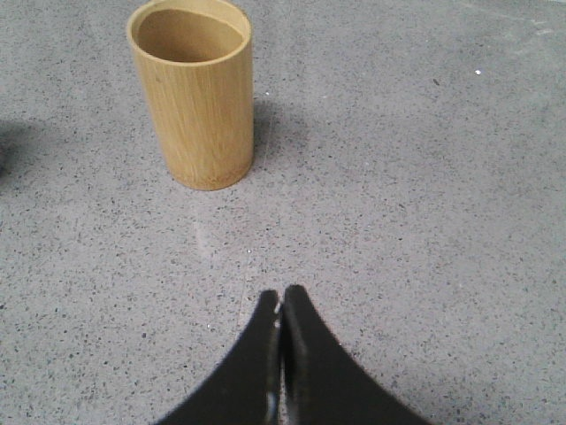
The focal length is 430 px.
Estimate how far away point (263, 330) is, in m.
0.090
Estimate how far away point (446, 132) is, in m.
0.427
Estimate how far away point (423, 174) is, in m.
0.394
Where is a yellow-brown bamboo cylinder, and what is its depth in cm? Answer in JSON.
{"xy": [191, 44], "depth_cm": 32.8}
